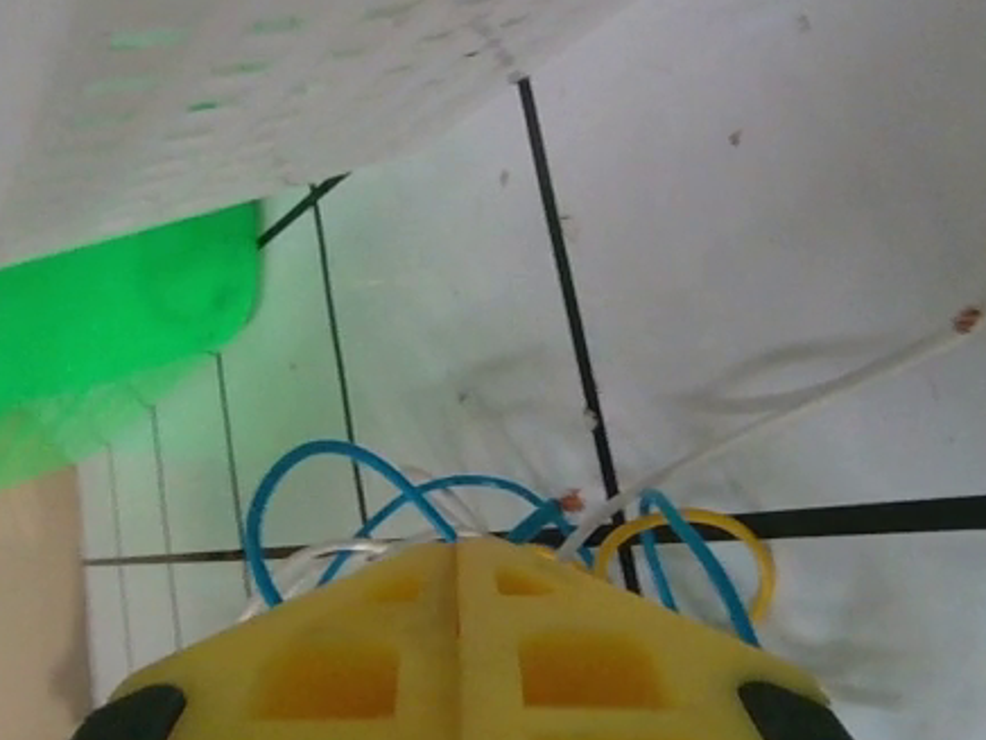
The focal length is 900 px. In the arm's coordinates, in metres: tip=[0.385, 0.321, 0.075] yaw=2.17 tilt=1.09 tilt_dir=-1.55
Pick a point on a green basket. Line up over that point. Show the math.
Green basket: pixel (71, 342)
Spot straight below the gripper: (823, 512)
Error right in the picture ≈ -0.181 m
Error up in the picture ≈ 0.022 m
Picture right, in the arm's axes = (cos(yaw), sin(yaw)) = (cos(2.17), sin(2.17)) = (-0.564, 0.826)
Picture up, in the arm's axes = (-sin(yaw), cos(yaw)) = (-0.826, -0.564)
Move = error right × picture right + error up × picture up = -0.181 × (-0.564, 0.826) + 0.022 × (-0.826, -0.564) = (0.084, -0.162) m
New position = tip + move = (0.385, 0.321) + (0.084, -0.162) = (0.469, 0.159) m
Length of the move = √(0.084² + (-0.162)²) = 0.182 m
Lined up before moving (within 0.02 m)? 0.182 ≥ 0.02, so no
